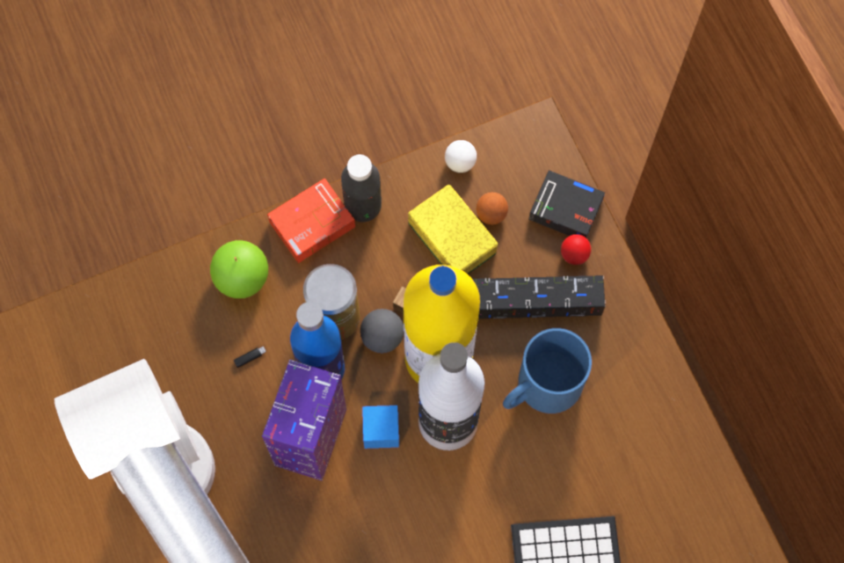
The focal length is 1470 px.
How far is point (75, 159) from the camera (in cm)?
277.4
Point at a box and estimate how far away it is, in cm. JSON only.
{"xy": [311, 220], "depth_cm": 194.2}
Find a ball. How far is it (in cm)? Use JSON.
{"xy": [491, 208], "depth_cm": 193.6}
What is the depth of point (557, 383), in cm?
189.8
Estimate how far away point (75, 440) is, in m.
1.42
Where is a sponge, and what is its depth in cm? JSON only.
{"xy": [452, 231], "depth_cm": 193.1}
